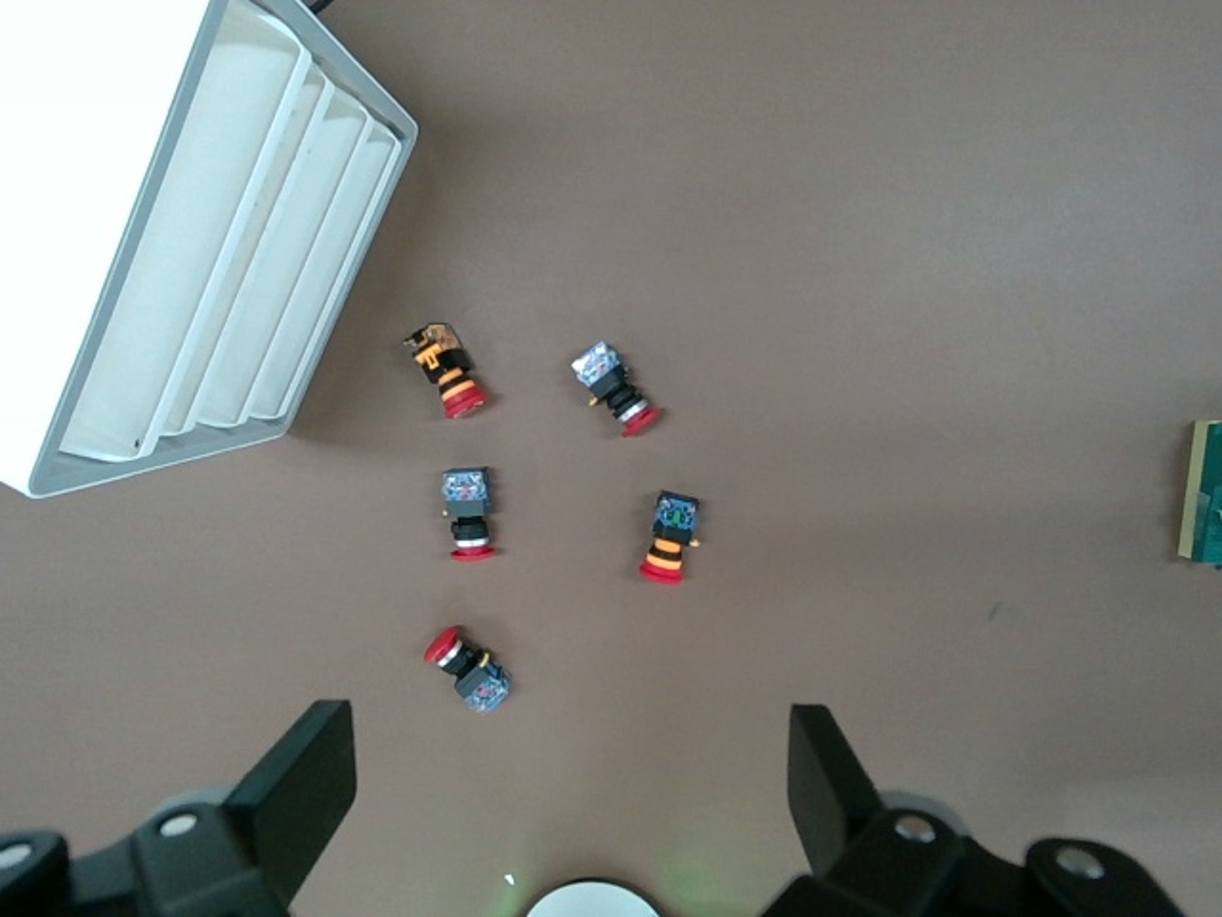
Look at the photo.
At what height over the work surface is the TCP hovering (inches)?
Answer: 19.3
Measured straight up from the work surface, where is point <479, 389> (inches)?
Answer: 0.7
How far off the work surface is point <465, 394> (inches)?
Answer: 0.9
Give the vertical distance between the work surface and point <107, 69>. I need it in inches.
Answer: 11.2
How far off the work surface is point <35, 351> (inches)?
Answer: 11.2
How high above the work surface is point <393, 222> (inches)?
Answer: 0.0
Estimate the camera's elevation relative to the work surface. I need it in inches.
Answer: 25.3
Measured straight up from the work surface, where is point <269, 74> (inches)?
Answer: 8.7
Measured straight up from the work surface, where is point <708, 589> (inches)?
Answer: 0.0
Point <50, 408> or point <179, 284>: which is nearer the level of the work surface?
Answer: point <179, 284>
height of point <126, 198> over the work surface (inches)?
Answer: 11.3
